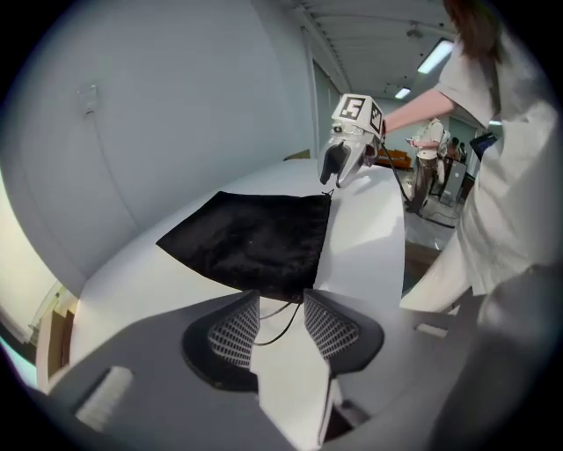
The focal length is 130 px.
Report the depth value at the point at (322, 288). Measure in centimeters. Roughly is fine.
15 centimeters.
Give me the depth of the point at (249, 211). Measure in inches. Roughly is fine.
12 inches.
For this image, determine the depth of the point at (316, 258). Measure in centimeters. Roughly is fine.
18 centimeters.
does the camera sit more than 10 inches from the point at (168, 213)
Yes.
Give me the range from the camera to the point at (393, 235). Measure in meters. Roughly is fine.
0.19 meters.
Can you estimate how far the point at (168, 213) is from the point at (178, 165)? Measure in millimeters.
200 millimeters.
